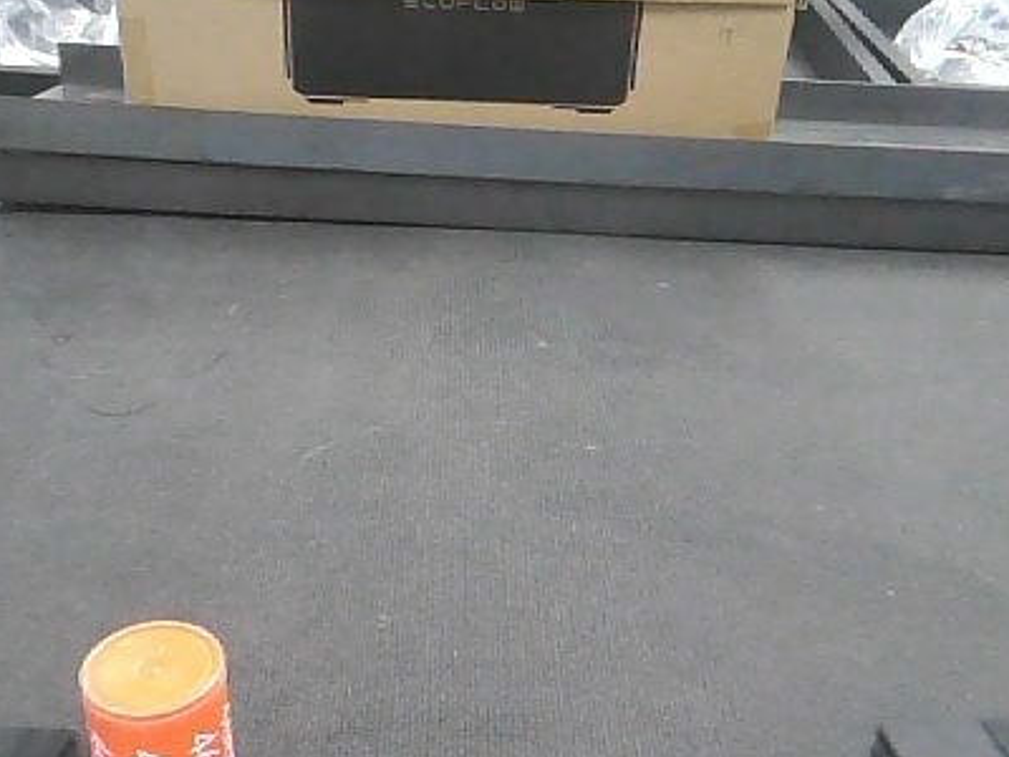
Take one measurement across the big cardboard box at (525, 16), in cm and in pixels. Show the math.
Physical span ~ 44.9 cm
Edge pixels: (122, 16), (790, 16)
Apparent span = 790 - 122 = 668 px
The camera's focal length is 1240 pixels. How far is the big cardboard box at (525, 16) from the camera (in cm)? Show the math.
Depth = focal length * physical span / apparent span = 1240 * 44.9 / 668 = 83.3 cm
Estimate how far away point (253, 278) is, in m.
0.81
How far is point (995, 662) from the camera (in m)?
0.53
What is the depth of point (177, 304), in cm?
77.9
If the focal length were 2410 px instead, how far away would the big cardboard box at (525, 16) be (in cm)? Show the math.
Depth = focal length * physical span / apparent span = 2410 * 44.9 / 668 = 162.0 cm
